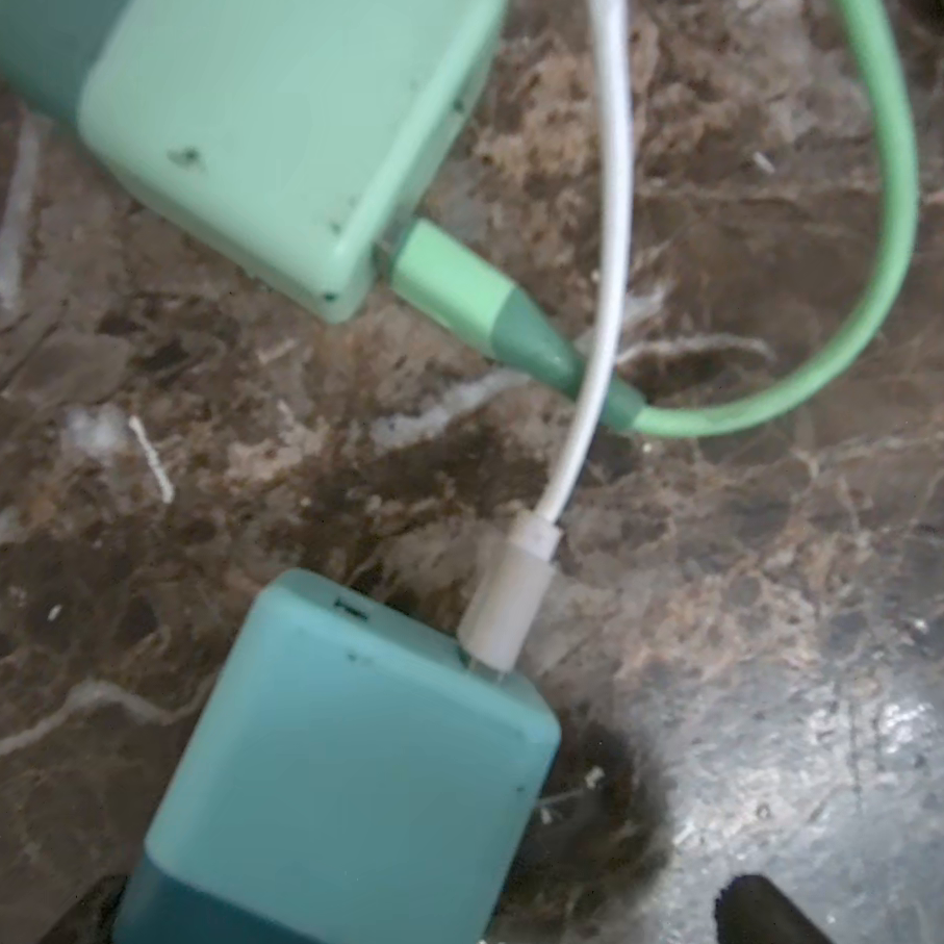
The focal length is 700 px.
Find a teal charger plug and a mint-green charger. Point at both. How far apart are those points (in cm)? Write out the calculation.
Teal charger plug: at (352, 791), depth: about 7.8 cm
Mint-green charger: at (298, 77), depth: about 7.6 cm
Offset across the image: about 7.3 cm
Depth offset = 7.8 - 7.6 = 0.2 cm
Straight-line distance = sqrt(offset across the image^2 + depth offset^2) = sqrt(7.3^2 + 0.2^2) = 7.3 cm
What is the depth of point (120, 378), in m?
0.100
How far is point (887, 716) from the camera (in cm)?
11.0
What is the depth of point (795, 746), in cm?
11.0
